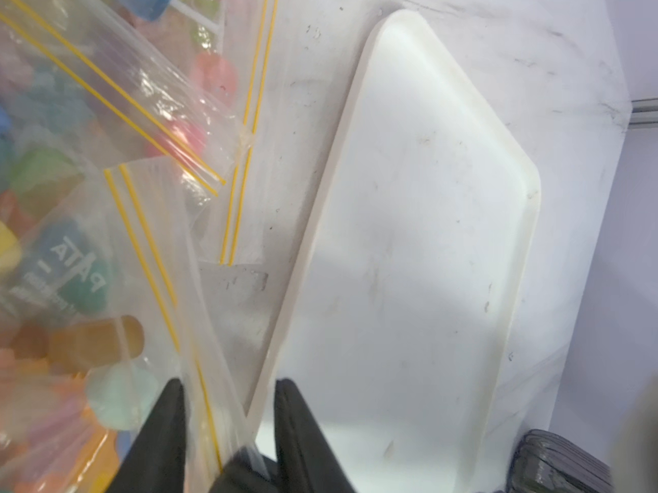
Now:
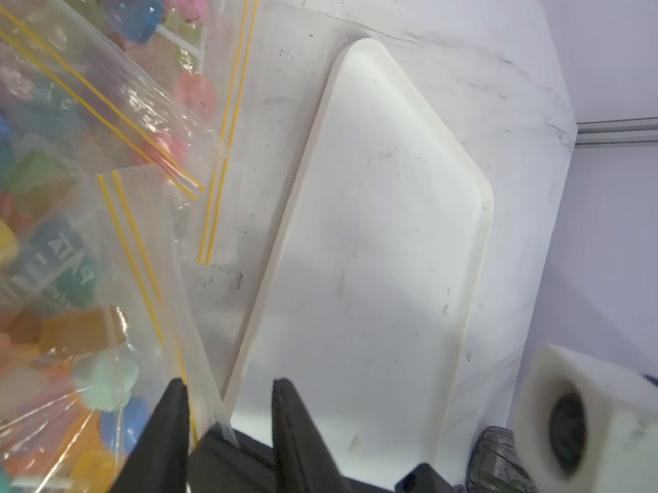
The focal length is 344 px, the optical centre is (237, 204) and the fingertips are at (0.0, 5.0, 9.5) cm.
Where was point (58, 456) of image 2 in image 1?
[73, 480]
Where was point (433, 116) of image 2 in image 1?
[476, 96]
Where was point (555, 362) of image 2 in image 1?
out of view
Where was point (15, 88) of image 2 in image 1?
[12, 73]
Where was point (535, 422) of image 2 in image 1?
[646, 470]
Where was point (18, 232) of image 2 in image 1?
[19, 235]
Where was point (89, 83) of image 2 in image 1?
[95, 66]
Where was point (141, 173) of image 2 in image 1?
[153, 166]
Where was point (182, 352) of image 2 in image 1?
[201, 362]
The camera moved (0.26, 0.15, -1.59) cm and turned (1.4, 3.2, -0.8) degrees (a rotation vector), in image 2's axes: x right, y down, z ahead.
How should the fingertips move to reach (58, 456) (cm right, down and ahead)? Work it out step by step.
In image 1: (73, 480)
Lens distortion: small
Without the rotation = (73, 480) rotated by (-1.4, -3.2, 0.8) degrees = (41, 500)
Shift in y = 500 - 456 = 44 px
Pixels from centre = 500 - 204 = 296 px
Depth = (focal length · move down - pixels from centre · move ahead) / shift = (344 · 0.15 - 296 · (-1.59)) / 44 = (51.6 - (-470.64)) / 44 = 522.24 / 44 = 11.9 cm
Right of the camera ≈ -6.2 cm
Down from the camera ≈ 8.2 cm
From the fingertips = (right, down, depth) - fingertips = (-6.2, 8.2, 11.9) - (0.0, 5.0, 9.5) = (-6.2, 3.2, 2.4) cm
Between the fingers? no
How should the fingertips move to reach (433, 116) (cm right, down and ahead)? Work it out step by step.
In image 1: (476, 96)
Lens distortion: small
Without the rotation = (476, 96) rotated by (-1.4, -3.2, 0.8) degrees = (448, 112)
Shift in x = 448 - 433 = 15 px
Pixels from centre = 448 - 237 = 211 px
Depth = (focal length · move right - pixels from centre · move ahead) / shift = (344 · 0.26 - 211 · (-1.59)) / 15 = (89.44 - (-335.49)) / 15 = 424.93 / 15 = 28.3 cm
Right of the camera ≈ 16.3 cm
Down from the camera ≈ -6.8 cm
From the fingertips = (right, down, depth) - fingertips = (16.3, -6.8, 28.3) - (0.0, 5.0, 9.5) = (16.3, -11.8, 18.8) cm
Between the fingers? no
